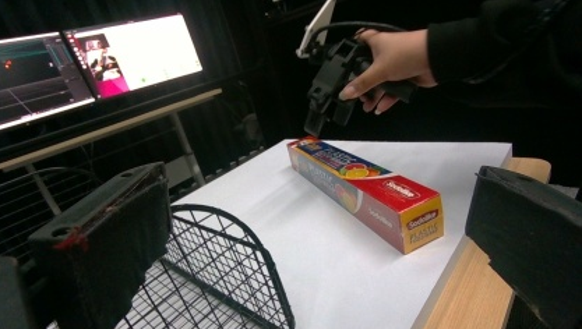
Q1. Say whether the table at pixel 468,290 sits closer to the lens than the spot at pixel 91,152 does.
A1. yep

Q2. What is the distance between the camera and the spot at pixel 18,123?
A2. 131.7 centimetres

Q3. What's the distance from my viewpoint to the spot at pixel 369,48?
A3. 37.6 centimetres

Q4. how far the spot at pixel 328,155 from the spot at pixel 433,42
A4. 21.6 centimetres

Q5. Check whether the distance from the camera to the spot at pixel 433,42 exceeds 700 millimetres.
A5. nope

